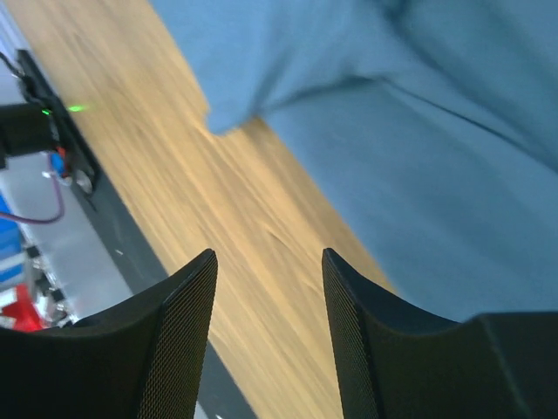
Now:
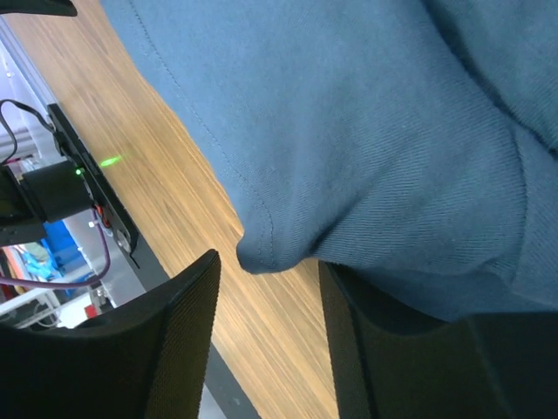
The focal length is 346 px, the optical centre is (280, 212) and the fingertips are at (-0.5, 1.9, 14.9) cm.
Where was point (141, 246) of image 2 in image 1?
[102, 186]
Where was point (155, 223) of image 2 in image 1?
[122, 152]
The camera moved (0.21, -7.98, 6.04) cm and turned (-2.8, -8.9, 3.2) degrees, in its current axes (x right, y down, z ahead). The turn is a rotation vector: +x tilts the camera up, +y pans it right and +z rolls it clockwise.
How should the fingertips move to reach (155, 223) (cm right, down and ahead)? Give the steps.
Same point in image 1: (122, 152)
Lens distortion: small
Corrected for the turn = (122, 152) rotated by (2.8, 8.9, -3.2) degrees = (179, 145)
Disparity in y = 145 - 223 = -78 px
Pixels from centre = 145 - 212 = -67 px
Depth = (focal length * move down - pixels from centre * move ahead) / disparity = (346 * (-7.98) - (-67) * 6.04) / (-78) = (-2761.08 - (-404.68)) / (-78) = -2356.4 / (-78) = 30.2 cm
Right of the camera = (x - centre x) * depth / focal length = (155 - 280) * 30.2 / 346 = -10.9 cm
Down from the camera = (y - centre y) * depth / focal length = (223 - 212) * 30.2 / 346 = 1.0 cm
Offset = (right, down, depth) - fingertips = (-10.9, 1.0, 30.2) - (-0.5, 1.9, 14.9) = (-10.4, -0.9, 15.3) cm
Is that point where the fingertips would close? no
